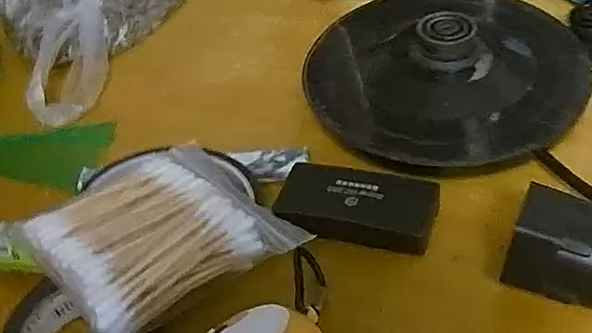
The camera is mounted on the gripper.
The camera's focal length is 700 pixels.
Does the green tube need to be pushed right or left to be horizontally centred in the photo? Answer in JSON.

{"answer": "right"}

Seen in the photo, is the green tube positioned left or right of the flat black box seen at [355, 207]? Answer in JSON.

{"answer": "left"}

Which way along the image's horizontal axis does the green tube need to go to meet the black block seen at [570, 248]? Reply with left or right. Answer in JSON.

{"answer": "right"}

